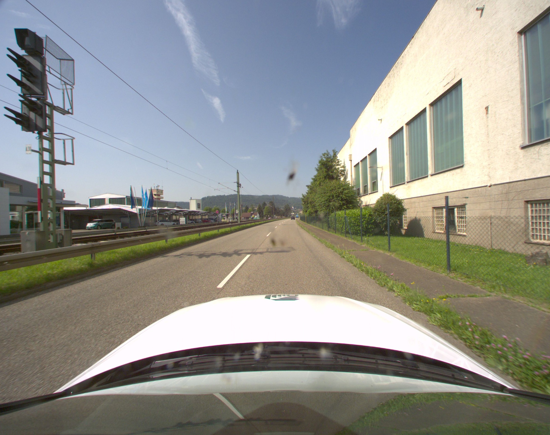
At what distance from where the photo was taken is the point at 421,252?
712 centimetres

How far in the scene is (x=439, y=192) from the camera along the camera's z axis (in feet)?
36.0

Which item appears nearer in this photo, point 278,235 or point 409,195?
point 409,195

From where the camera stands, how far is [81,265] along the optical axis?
5839mm

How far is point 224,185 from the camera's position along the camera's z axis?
3670cm

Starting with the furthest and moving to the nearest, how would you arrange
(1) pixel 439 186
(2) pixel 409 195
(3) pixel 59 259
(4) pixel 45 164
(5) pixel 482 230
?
1. (2) pixel 409 195
2. (1) pixel 439 186
3. (5) pixel 482 230
4. (4) pixel 45 164
5. (3) pixel 59 259

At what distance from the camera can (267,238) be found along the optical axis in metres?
14.5

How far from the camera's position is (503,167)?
302 inches

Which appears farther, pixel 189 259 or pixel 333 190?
pixel 333 190

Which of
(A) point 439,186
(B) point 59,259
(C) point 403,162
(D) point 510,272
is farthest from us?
(C) point 403,162

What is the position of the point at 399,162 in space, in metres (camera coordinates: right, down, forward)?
(8.88, -3.89, 15.14)

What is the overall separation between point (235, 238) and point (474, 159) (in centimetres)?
1361

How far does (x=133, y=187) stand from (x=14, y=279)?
42862 mm

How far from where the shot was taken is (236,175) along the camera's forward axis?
36.4 m

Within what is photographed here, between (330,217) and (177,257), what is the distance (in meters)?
14.4

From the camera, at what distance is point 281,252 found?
8851 mm

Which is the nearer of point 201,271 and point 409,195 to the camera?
point 201,271

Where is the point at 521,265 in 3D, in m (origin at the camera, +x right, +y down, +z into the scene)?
(6.04, 1.20, 5.11)

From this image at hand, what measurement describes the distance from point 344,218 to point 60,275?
1273 centimetres

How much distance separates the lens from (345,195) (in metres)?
19.5

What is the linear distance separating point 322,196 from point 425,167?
31.1 ft

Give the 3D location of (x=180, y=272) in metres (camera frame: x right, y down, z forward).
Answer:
(-2.72, 1.54, 5.71)

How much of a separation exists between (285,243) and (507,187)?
30.8ft
